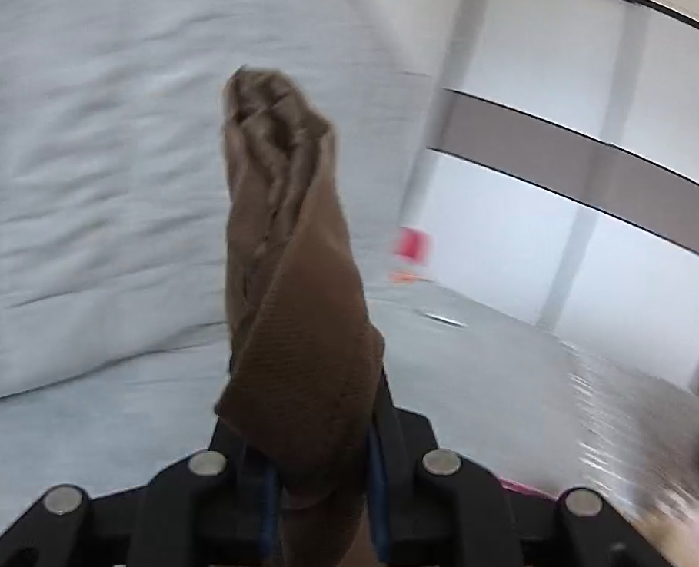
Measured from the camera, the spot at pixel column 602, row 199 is 1864 mm away.
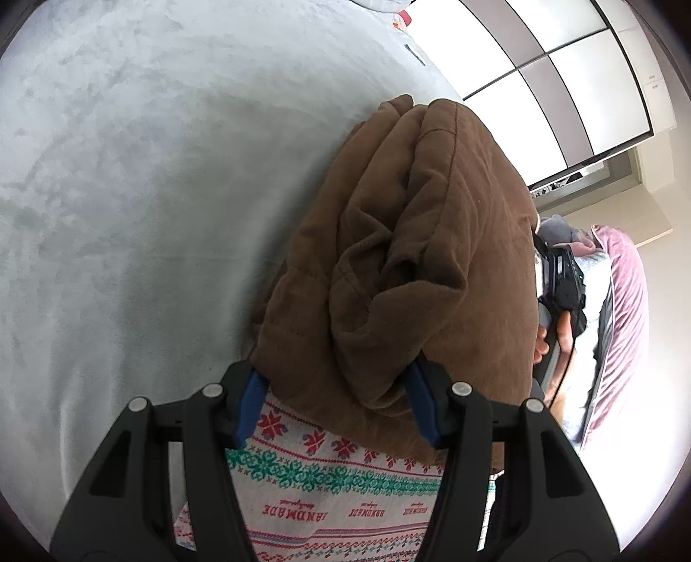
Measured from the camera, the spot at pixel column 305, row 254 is 130 mm away.
